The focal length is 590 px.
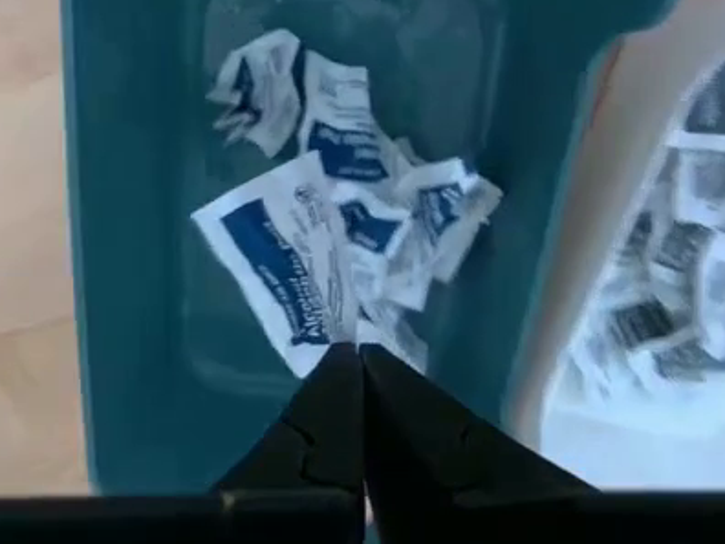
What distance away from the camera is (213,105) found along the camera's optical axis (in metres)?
0.209

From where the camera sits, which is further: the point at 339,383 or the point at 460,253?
the point at 460,253

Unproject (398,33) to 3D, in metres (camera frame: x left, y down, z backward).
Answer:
(-0.012, -0.083, -0.208)

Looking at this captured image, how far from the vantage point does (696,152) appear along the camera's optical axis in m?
0.220

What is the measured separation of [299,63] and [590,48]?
9.3 centimetres

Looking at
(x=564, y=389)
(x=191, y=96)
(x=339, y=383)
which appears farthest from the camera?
(x=564, y=389)

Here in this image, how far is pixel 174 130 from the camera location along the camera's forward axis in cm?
20.6

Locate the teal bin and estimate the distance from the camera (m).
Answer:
[129,200], 0.185 m

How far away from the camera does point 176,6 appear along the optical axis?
18.9cm

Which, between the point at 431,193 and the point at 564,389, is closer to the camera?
the point at 431,193

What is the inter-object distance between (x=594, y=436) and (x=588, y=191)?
0.132m

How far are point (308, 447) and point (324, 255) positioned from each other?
0.193 ft

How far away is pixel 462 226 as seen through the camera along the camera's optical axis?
21.9 centimetres

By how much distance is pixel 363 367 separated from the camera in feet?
0.310

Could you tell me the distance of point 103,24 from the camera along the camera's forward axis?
0.149 meters

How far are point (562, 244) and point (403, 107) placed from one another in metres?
0.073

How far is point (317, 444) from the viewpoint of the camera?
2.69 inches

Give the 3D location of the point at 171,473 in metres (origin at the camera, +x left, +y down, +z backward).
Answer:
(0.071, 0.075, -0.215)
